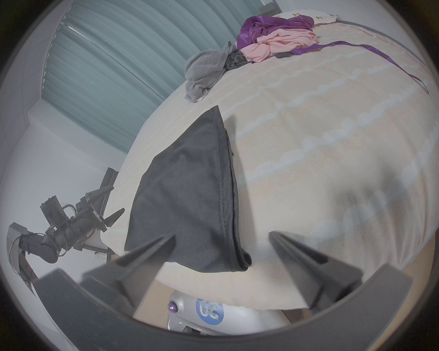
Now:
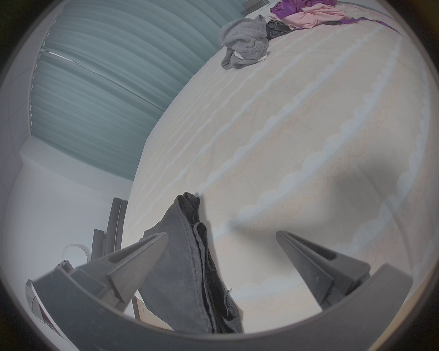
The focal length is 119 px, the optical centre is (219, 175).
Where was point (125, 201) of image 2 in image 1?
[117, 172]
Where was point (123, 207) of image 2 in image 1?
[114, 177]
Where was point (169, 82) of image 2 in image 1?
[172, 74]
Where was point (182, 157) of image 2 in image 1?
[143, 160]
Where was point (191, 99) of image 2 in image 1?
[169, 110]
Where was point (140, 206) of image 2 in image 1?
[121, 182]
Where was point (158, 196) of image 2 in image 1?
[129, 179]
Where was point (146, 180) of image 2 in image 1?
[129, 164]
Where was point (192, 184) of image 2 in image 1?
[139, 179]
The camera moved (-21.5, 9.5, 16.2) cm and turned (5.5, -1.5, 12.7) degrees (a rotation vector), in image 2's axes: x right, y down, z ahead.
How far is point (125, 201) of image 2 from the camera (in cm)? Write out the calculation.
In image 1: (117, 172)
Lens distortion: too large to triangulate
Estimated depth: about 184.0 cm
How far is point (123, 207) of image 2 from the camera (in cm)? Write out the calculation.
In image 1: (114, 177)
Lens distortion: too large to triangulate
Estimated depth: about 177.0 cm
